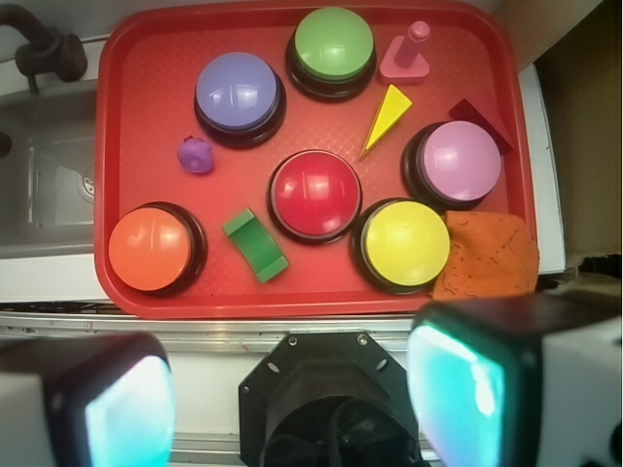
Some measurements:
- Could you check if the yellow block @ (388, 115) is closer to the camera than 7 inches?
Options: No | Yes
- No
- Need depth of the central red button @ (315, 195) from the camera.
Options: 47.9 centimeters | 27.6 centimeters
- 27.6 centimeters
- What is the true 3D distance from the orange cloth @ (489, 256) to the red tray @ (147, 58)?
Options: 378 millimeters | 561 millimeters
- 378 millimeters
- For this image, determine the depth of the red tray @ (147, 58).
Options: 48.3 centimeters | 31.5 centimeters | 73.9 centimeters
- 31.5 centimeters
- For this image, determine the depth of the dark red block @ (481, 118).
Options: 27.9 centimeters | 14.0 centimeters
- 27.9 centimeters
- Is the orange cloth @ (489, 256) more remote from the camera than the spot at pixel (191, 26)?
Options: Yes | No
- No
